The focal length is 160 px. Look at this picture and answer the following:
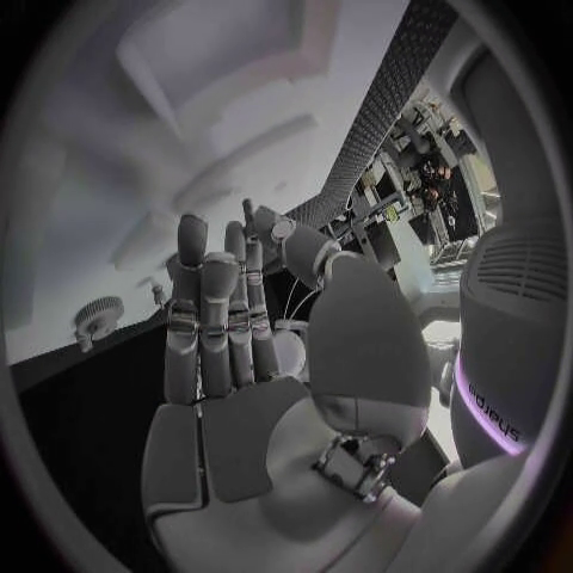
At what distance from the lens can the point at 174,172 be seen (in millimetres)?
70

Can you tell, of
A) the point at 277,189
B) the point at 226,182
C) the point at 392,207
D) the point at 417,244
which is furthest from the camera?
the point at 417,244

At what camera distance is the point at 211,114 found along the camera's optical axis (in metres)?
0.055

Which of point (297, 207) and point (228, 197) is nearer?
point (228, 197)

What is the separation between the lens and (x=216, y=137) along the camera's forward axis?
0.069m

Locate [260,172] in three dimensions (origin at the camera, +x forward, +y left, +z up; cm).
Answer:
(11.8, 1.8, 7.3)

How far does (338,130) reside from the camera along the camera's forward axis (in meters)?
0.118

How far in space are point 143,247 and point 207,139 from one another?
8.8cm

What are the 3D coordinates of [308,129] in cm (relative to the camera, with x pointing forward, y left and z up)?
(10.1, -1.9, 9.5)

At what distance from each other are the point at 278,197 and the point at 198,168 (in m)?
0.113

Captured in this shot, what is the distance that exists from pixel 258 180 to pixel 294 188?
2.76 inches

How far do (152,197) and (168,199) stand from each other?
0.013m

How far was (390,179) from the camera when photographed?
0.971m

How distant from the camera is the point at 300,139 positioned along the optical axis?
106 mm

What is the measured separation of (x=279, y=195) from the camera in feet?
0.579

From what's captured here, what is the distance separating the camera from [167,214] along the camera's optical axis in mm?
93

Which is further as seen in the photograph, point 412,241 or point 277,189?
point 412,241

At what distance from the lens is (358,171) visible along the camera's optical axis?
0.262 metres

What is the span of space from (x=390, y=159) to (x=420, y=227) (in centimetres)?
103.9

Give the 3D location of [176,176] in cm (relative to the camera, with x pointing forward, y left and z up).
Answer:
(7.3, 6.2, 5.0)

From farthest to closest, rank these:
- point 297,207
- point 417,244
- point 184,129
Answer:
1. point 417,244
2. point 297,207
3. point 184,129

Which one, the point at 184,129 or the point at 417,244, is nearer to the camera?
the point at 184,129

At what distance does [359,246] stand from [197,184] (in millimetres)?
1208
